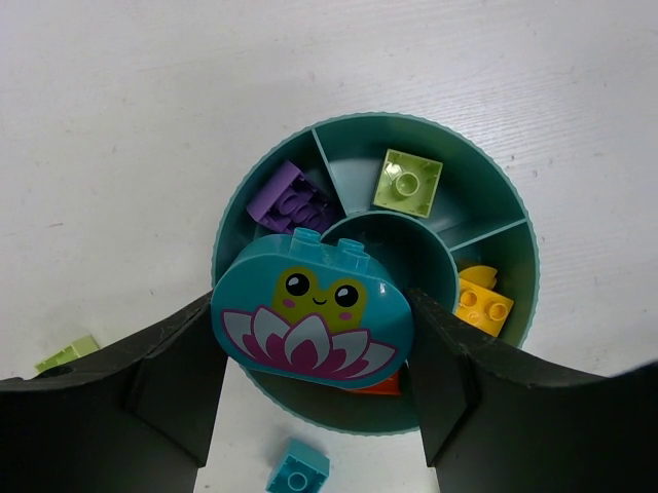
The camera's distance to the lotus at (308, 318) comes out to 4.8 inches.
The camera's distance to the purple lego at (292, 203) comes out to 8.1 inches.
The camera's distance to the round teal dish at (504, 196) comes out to 7.3 inches.
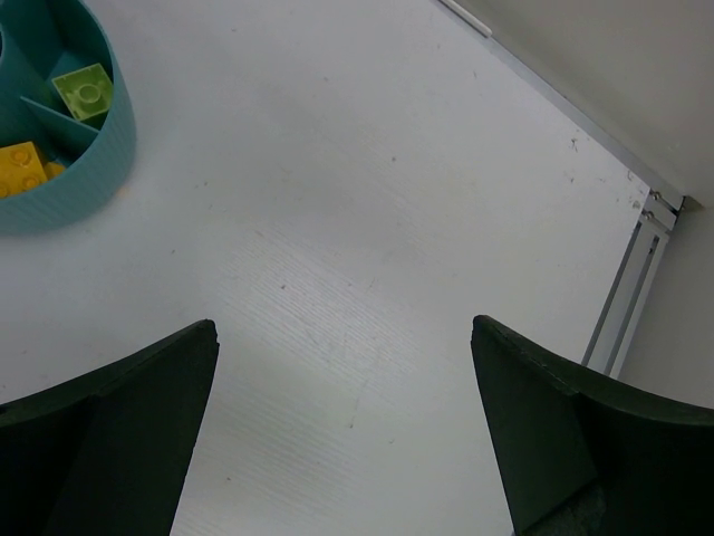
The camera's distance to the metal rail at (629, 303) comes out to 18.6 inches.
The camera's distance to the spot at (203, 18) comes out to 14.4 inches.
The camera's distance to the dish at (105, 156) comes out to 10.2 inches.
